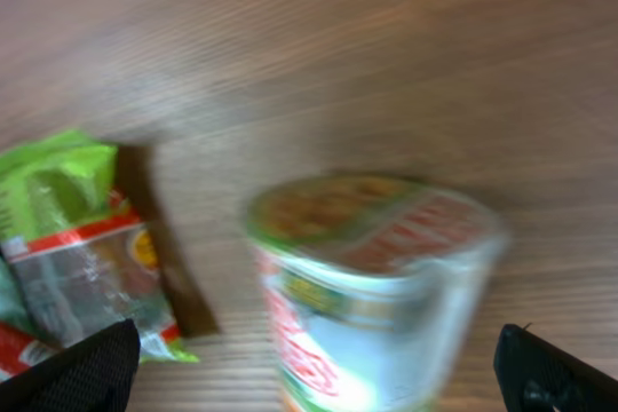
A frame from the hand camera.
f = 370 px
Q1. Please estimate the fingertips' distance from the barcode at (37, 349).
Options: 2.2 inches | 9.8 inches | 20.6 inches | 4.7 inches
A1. 9.8 inches

